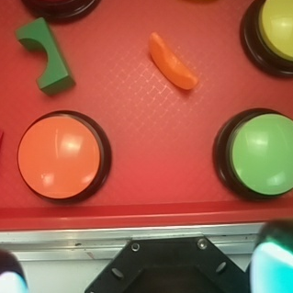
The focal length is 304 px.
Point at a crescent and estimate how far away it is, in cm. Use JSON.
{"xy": [174, 62], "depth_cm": 28.4}
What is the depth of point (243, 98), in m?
0.30
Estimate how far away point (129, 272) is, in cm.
26.9
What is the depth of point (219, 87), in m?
0.30
